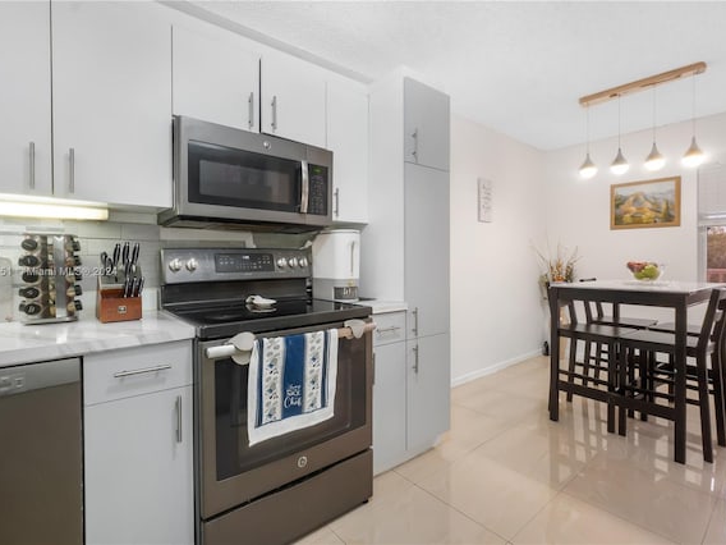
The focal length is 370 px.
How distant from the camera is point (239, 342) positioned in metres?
1.35

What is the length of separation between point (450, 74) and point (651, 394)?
2513mm

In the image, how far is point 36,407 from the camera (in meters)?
1.10

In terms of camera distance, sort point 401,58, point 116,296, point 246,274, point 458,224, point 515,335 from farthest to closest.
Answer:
point 515,335 > point 458,224 > point 401,58 > point 246,274 > point 116,296

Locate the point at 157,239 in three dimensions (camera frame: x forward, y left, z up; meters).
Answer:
(1.90, 1.05, 0.17)

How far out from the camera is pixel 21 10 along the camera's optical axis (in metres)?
1.31

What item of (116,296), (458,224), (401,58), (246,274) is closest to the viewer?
(116,296)

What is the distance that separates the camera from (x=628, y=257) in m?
3.96

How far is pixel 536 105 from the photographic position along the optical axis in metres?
3.21

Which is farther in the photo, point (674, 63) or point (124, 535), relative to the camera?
point (674, 63)

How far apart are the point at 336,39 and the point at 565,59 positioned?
59.9 inches

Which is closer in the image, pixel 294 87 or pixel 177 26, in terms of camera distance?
pixel 177 26

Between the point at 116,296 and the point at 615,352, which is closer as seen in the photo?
the point at 116,296

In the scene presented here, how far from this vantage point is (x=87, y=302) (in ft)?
5.58

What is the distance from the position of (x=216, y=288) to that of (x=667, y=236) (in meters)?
4.21

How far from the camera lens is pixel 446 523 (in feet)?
5.50

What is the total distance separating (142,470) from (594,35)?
3.09m

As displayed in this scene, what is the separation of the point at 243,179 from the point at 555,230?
402 centimetres

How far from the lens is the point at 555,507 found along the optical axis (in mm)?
1772

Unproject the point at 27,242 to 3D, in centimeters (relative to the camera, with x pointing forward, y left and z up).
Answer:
(142, 128, 11)

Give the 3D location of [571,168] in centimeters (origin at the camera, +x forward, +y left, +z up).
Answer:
(434, -243, 121)

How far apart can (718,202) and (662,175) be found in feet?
1.71

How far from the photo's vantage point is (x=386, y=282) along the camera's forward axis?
2201mm
